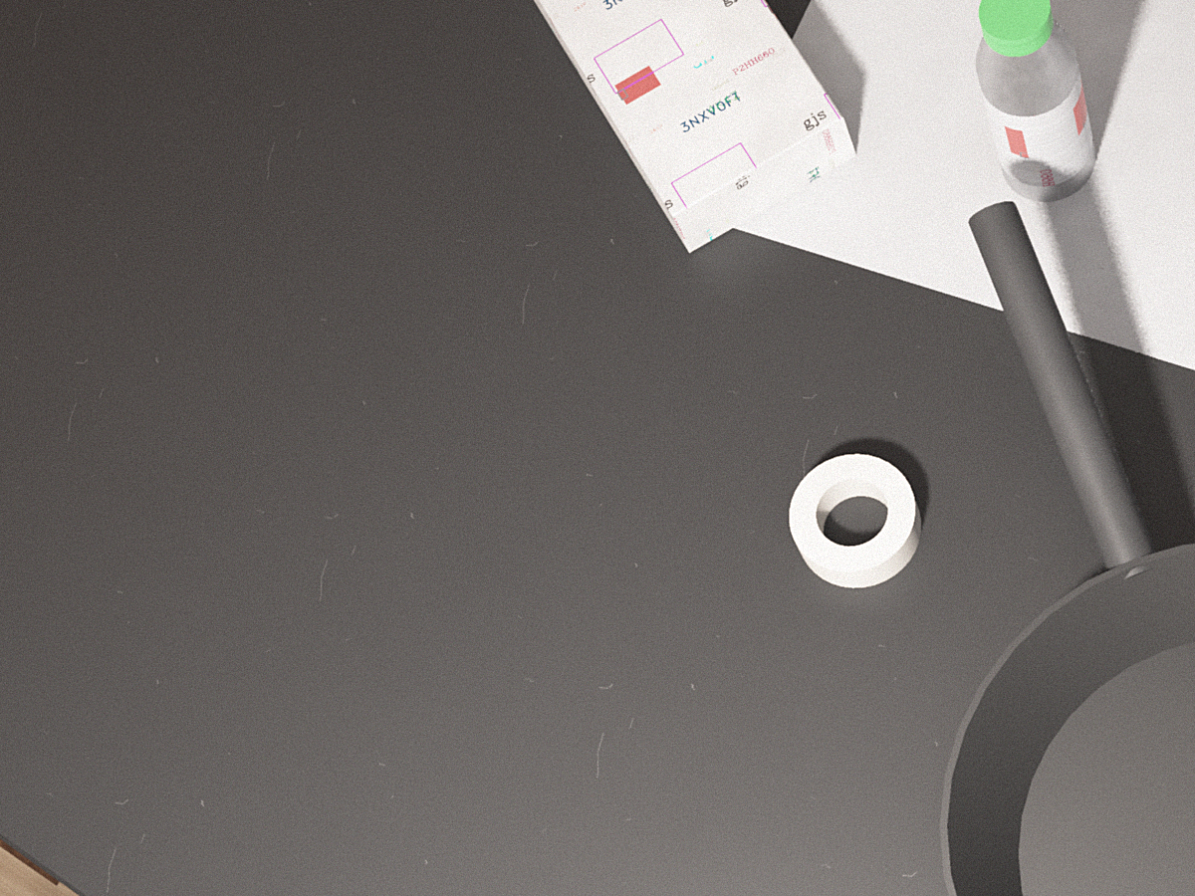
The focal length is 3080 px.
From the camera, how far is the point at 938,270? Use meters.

1.40 m

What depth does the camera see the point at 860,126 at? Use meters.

1.44 m

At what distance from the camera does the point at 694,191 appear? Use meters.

1.40 m

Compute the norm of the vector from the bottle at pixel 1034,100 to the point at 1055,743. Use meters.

0.27 m

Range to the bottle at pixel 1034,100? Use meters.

1.32 m

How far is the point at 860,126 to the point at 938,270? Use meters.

0.09 m

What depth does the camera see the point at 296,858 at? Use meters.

1.36 m

